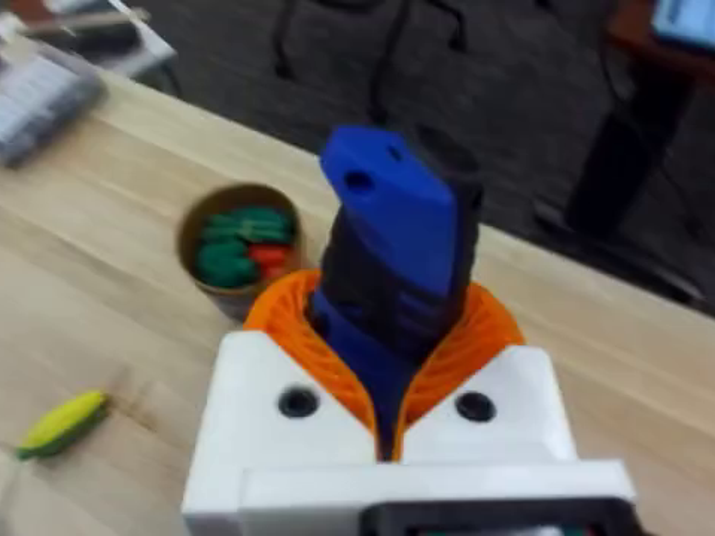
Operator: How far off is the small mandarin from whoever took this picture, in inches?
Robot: Not in view.
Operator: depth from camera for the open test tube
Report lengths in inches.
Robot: Not in view.
